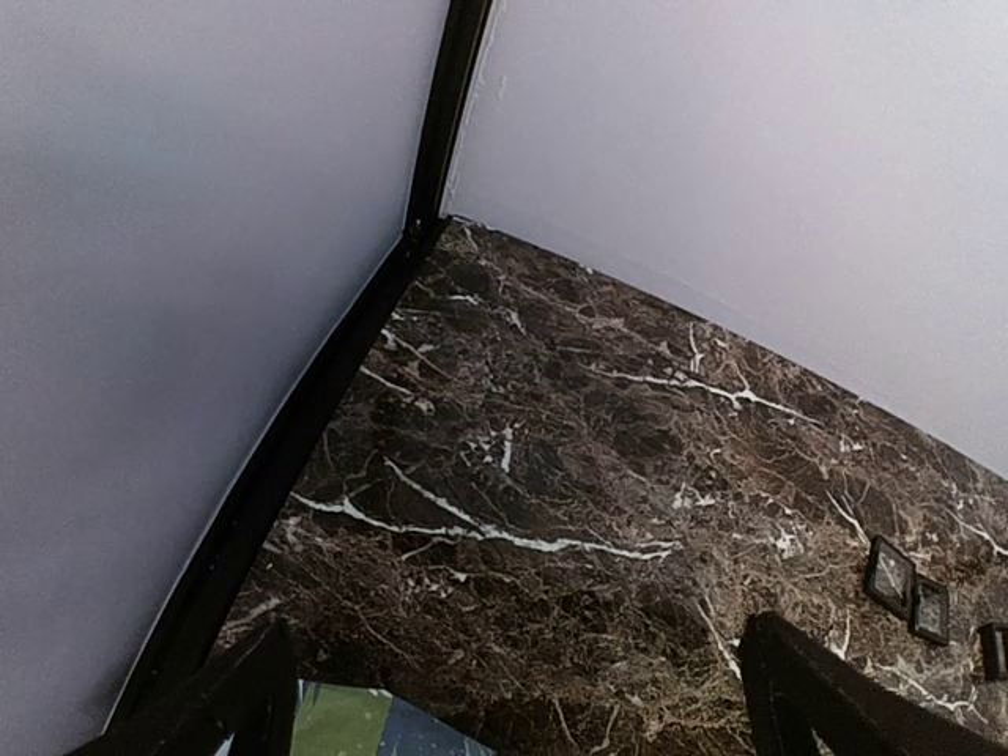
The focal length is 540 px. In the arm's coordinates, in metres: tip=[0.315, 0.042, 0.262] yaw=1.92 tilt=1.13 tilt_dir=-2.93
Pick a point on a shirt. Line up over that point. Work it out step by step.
Shirt: at (370, 726)
Going straight down, the gripper lands at: (400, 716)
Error right in the picture ≈ -0.014 m
Error up in the picture ≈ -0.007 m
Picture right, in the arm's axes = (cos(yaw), sin(yaw)) = (cos(1.92), sin(1.92)) = (-0.342, 0.940)
Picture up, in the arm's axes = (-sin(yaw), cos(yaw)) = (-0.940, -0.342)
Move = error right × picture right + error up × picture up = -0.014 × (-0.342, 0.940) + (-0.007) × (-0.940, -0.342) = (0.011, -0.011) m
Goal = tip + move = (0.315, 0.042) + (0.011, -0.011) = (0.326, 0.031) m
Length of the move = √(0.011² + (-0.011)²) = 0.016 m
Lined up before the move (within 0.02 m)? 0.016 < 0.02, so yes
